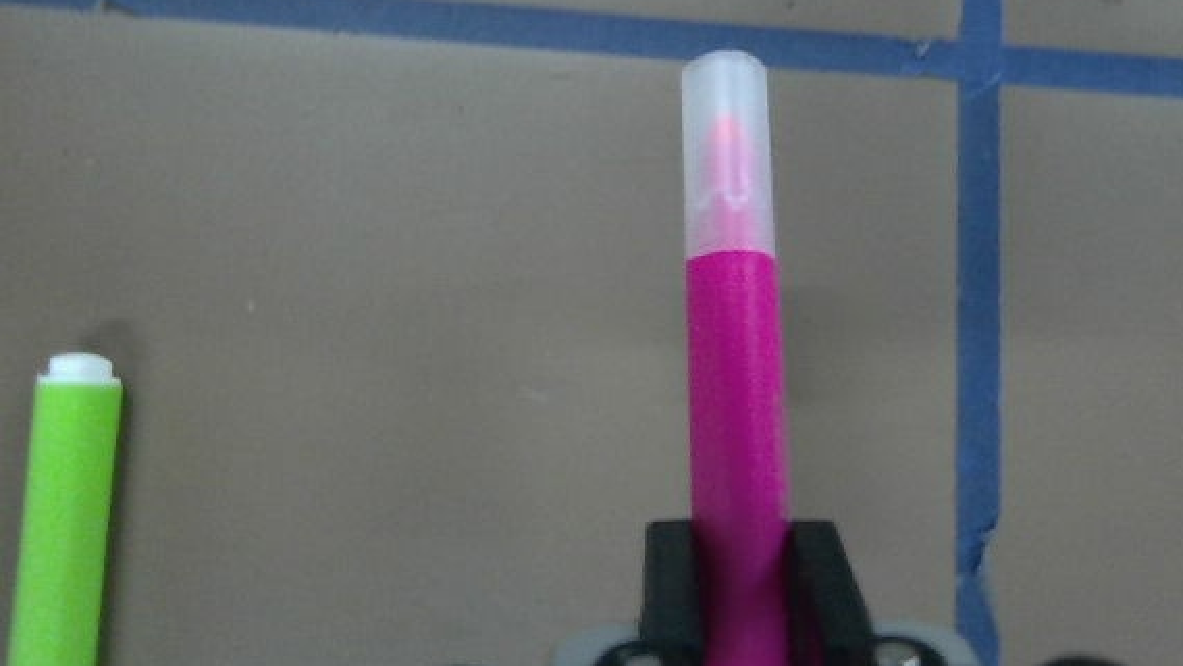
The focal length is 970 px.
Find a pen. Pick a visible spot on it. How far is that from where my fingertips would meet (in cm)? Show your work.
Where the fingertips would meet: pixel (740, 588), depth ≈ 16.0 cm
Pen: pixel (737, 425), depth ≈ 15.2 cm
Forward = object depth - fingertip depth = 15.2 - 16.0 = -0.8 cm
Right of the fingertips ≈ -0.1 cm
Down from the fingertips ≈ -2.8 cm
Distance = sqrt(forward^2 + right^2 + down^2) = sqrt((-0.8)^2 + (-0.1)^2 + (-2.8)^2) = 2.9 cm
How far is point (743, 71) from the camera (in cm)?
17.9
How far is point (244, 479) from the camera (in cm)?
20.4
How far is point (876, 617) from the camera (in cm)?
20.5
